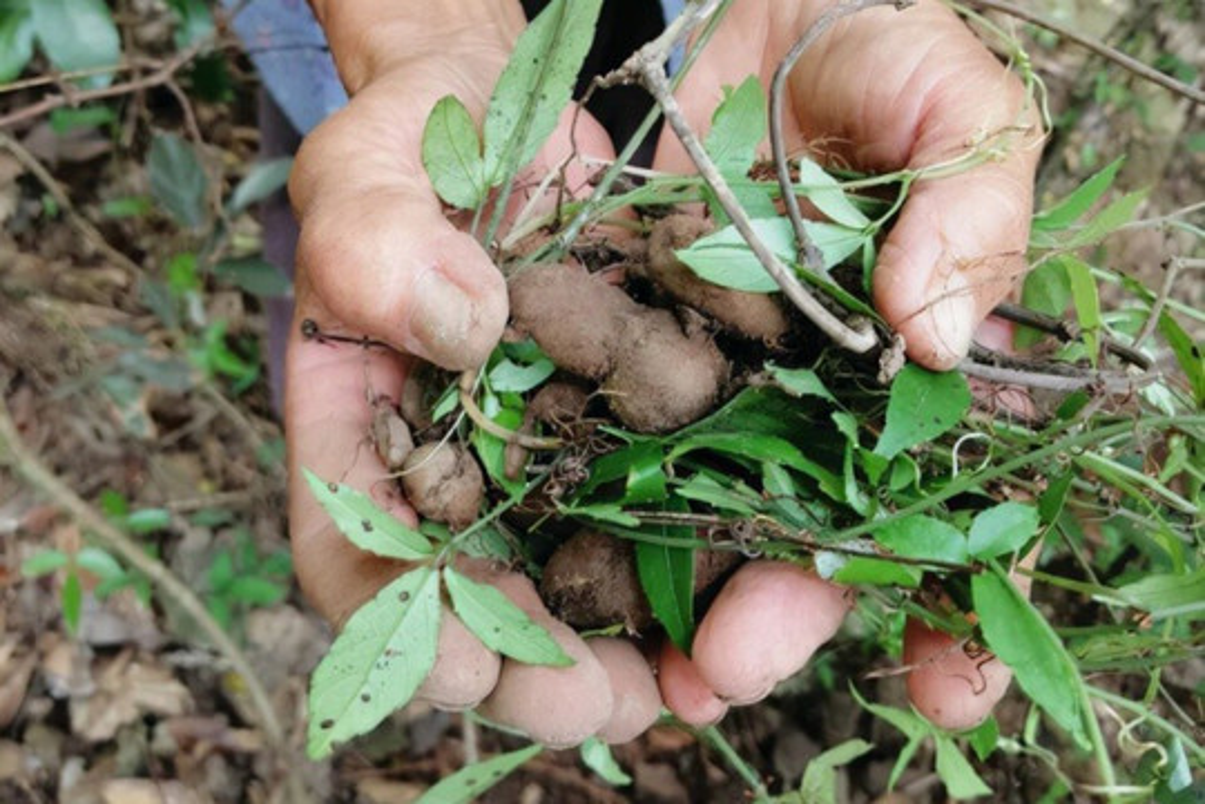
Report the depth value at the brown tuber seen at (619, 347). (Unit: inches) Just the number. 13
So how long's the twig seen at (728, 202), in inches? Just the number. 2
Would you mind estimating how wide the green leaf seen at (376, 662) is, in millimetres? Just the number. 15
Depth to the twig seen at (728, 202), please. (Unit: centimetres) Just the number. 29
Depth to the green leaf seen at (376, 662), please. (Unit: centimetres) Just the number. 30
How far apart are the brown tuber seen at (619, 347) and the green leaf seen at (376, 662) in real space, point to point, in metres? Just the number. 0.07
